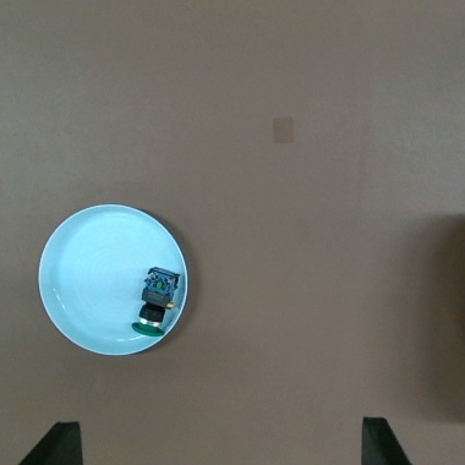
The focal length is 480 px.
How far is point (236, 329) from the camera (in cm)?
58.7
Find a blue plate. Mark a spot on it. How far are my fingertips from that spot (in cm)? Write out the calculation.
Where the fingertips would meet: at (224, 428), depth: about 16.4 cm
Blue plate: at (81, 282), depth: about 59.1 cm
Ahead = object depth - fingertip depth = 59.1 - 16.4 = 42.7 cm
Right of the fingertips: about -20.6 cm
Down from the fingertips: about -2.1 cm
Straight-line distance = sqrt(ahead^2 + right^2 + down^2) = sqrt(42.7^2 + (-20.6)^2 + (-2.1)^2) = 47.5 cm
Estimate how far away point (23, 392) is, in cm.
61.2
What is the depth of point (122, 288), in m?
0.589
